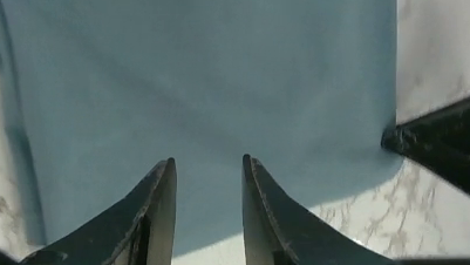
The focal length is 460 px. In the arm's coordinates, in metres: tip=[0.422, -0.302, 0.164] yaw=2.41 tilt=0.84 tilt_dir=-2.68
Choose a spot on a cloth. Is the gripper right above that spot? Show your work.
Cloth: at (185, 8)
Going straight down, the gripper lands at: (125, 121)
Gap right in the image ≈ 0.035 m
Gap up in the image ≈ 0.064 m
Image right, in the arm's axes = (cos(yaw), sin(yaw)) = (cos(2.41), sin(2.41)) = (-0.744, 0.668)
Image up, in the arm's axes = (-sin(yaw), cos(yaw)) = (-0.668, -0.744)
Move = gap right · image right + gap up · image up = 0.035 · (-0.744, 0.668) + 0.064 · (-0.668, -0.744) = (-0.069, -0.024) m
New position = tip + move = (0.422, -0.302) + (-0.069, -0.024) = (0.353, -0.326) m
Length of the move = √((-0.069)² + (-0.024)²) = 0.073 m
Lined up (within 0.02 m)? 0.073 ≥ 0.02, so no
